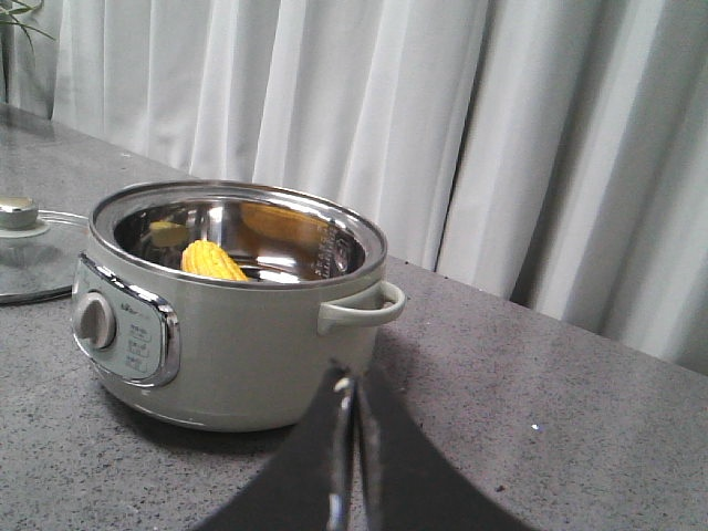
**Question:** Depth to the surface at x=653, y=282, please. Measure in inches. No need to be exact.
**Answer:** The depth is 27 inches.

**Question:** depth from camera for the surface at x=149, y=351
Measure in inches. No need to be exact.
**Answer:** Looks like 14 inches.

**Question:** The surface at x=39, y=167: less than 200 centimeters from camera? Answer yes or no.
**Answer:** yes

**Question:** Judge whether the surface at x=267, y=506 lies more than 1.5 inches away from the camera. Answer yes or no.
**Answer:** yes

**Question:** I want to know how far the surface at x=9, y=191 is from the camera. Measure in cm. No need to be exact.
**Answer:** Its depth is about 79 centimeters.

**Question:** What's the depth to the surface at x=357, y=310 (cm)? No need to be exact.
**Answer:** Roughly 37 centimeters.

